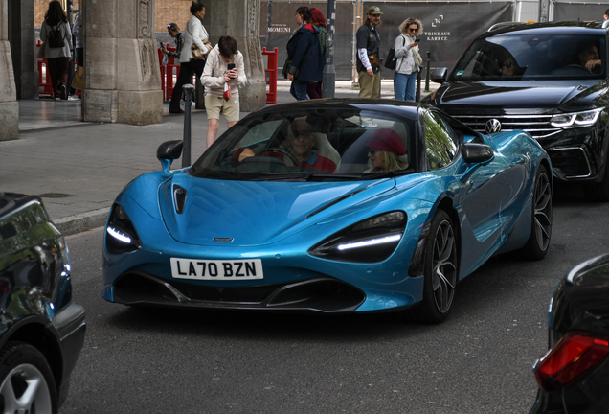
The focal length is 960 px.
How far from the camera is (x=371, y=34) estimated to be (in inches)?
637

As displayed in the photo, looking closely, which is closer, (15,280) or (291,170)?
(15,280)

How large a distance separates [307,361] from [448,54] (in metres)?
22.9

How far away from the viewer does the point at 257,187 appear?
5.45m

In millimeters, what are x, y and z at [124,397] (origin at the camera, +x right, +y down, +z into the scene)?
(-775, 816, 4109)

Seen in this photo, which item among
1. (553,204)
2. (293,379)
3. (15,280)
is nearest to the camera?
(15,280)

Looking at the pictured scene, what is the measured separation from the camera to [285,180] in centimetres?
558

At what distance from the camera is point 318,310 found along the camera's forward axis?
480 centimetres

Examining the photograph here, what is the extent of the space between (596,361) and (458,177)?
3603 mm

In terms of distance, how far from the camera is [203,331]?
5141 millimetres

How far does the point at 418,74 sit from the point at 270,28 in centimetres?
1179

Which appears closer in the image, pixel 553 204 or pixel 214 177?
pixel 214 177

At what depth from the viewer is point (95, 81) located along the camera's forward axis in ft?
52.4

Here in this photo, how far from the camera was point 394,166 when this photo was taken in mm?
5652

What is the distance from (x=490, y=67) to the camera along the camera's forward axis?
36.2ft

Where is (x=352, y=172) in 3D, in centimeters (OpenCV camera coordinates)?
(28, -21, 564)

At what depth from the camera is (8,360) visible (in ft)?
9.40

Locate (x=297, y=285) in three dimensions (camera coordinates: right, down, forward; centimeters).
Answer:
(-4, 39, 479)

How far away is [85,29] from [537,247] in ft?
35.6

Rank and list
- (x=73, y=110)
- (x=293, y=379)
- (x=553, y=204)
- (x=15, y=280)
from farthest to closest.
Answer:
(x=73, y=110), (x=553, y=204), (x=293, y=379), (x=15, y=280)

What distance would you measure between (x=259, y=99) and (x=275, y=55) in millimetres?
1994

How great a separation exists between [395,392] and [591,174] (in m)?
6.03
